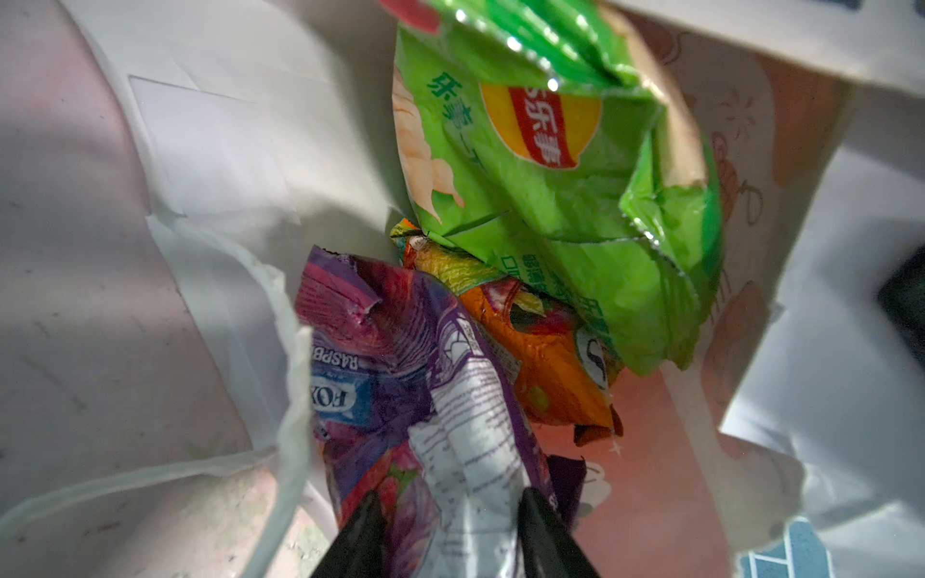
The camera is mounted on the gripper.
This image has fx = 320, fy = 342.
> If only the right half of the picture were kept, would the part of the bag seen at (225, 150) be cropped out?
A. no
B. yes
B.
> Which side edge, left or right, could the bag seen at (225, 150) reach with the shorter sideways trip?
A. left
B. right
A.
